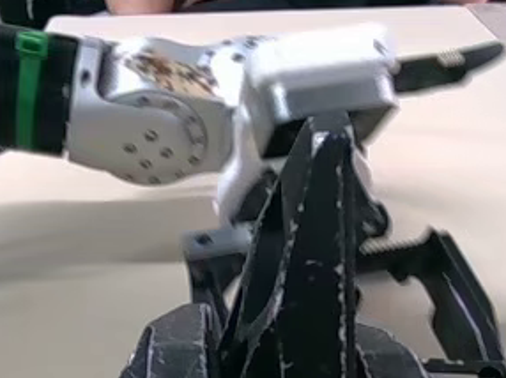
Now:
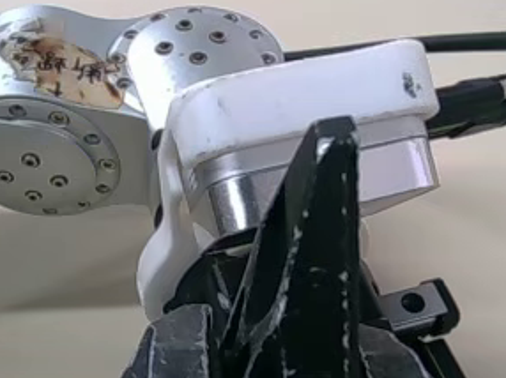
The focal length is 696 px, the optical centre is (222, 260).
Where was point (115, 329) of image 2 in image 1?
hidden
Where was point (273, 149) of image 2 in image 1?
hidden
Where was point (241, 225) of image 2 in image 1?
hidden
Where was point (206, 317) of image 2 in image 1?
on the gripper
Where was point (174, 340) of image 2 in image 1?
on the gripper
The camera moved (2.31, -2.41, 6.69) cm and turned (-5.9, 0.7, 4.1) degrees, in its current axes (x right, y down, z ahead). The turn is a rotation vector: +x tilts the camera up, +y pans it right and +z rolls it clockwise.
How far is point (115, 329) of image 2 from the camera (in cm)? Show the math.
In image 1: hidden, so can't triangulate
Depth ≈ 23.4 cm
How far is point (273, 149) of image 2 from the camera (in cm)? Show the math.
In image 1: hidden, so can't triangulate
Depth ≈ 11.9 cm
